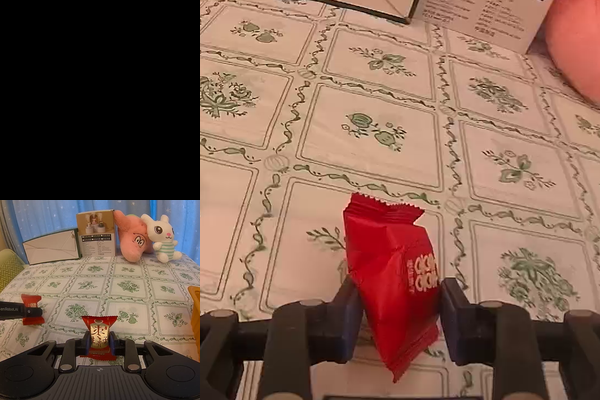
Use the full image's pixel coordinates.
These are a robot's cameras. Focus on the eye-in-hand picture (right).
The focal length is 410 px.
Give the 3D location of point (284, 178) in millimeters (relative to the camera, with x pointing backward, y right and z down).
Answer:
(-211, -61, -12)

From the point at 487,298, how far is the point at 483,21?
11.85 inches

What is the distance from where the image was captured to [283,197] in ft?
0.668

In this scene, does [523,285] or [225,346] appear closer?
[225,346]

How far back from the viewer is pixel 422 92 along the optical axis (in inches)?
11.79

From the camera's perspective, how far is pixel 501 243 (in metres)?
0.230

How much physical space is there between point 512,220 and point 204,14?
284 millimetres

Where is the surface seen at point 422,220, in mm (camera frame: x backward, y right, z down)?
(-222, 12, 11)

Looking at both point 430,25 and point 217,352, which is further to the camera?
point 430,25

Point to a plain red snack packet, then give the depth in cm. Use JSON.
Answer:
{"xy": [394, 278], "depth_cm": 13.4}

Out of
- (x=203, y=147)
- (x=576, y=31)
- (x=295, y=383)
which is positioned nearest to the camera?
(x=295, y=383)

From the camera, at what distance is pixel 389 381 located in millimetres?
163

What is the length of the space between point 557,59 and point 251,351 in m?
0.415

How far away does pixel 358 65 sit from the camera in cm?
29.7

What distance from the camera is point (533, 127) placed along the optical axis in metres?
0.320

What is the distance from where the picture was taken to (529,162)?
28.7 centimetres

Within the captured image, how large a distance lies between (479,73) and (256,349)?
315 millimetres

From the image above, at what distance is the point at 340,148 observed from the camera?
0.236m
